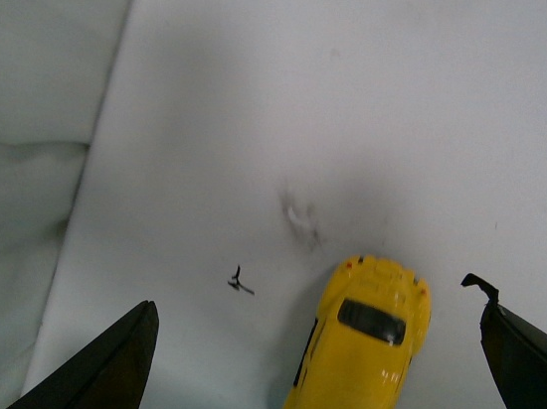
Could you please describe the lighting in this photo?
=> Soft and rather dim, with faint shadows
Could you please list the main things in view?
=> A yellow toy car, a pale surface and dark gripper fingers
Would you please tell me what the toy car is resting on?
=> A pale, flat surface
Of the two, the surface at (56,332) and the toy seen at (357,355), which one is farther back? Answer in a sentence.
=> That would be the surface at (56,332).
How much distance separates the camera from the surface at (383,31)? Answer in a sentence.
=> It's about 7.1 inches away.
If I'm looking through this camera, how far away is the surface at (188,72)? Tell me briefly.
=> 8.2 inches from the camera.
